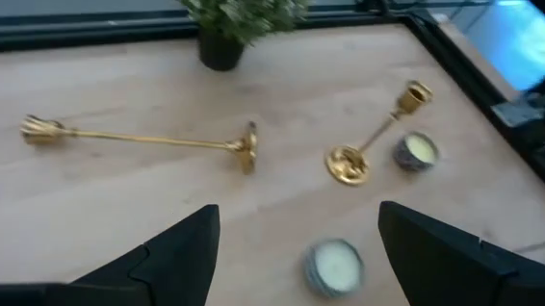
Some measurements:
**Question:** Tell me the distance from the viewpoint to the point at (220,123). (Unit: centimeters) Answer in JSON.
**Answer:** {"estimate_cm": 43.3}

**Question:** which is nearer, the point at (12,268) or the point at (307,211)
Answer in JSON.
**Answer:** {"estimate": "point at (12,268)"}

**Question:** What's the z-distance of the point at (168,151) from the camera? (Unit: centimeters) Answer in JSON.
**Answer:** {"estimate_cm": 38.8}

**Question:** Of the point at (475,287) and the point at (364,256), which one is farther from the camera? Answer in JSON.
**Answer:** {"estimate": "point at (364,256)"}

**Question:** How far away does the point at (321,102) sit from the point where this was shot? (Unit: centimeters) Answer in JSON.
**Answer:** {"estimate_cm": 51.4}

